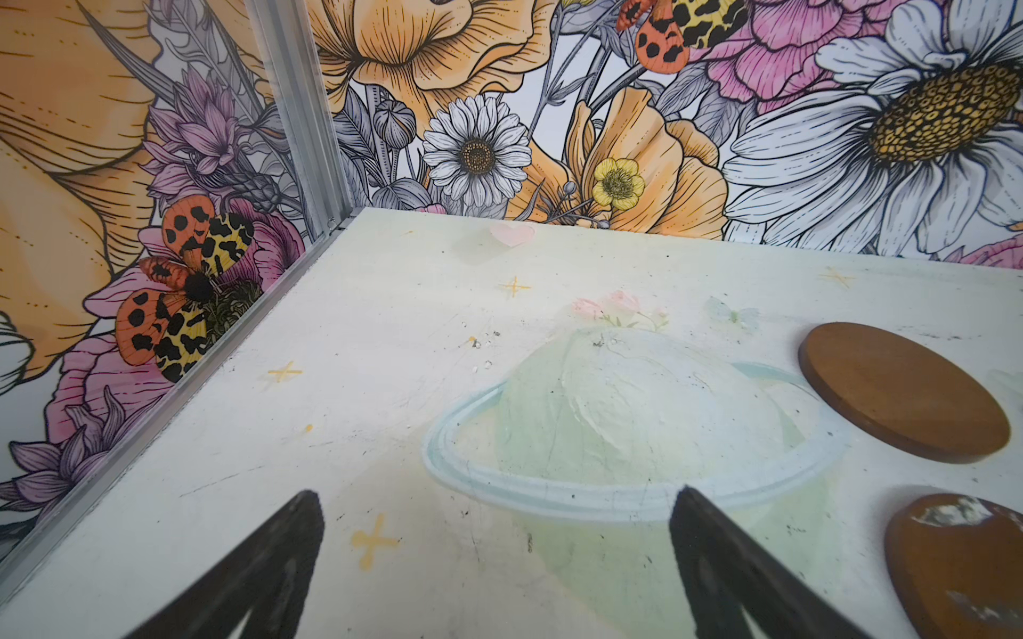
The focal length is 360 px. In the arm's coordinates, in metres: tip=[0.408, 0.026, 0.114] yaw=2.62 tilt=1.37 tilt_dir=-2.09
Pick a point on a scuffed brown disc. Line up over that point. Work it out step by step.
Scuffed brown disc: pixel (890, 384)
Spot straight below the gripper: (490, 630)
Offset right in the picture ≈ 0.274 m
Offset up in the picture ≈ 0.119 m
Picture right, in the arm's axes = (cos(yaw), sin(yaw)) = (cos(2.62), sin(2.62)) = (-0.867, 0.498)
Picture up, in the arm's axes = (-sin(yaw), cos(yaw)) = (-0.498, -0.867)
Move = offset right * picture right + offset up * picture up = 0.274 * (-0.867, 0.498) + 0.119 * (-0.498, -0.867) = (-0.297, 0.033) m
New position = tip + move = (0.408, 0.026) + (-0.297, 0.033) = (0.111, 0.059) m
Length of the move = sqrt((-0.297)^2 + 0.033^2) = 0.299 m
Lined up before the move (within 0.02 m)? 0.299 >= 0.02, so no
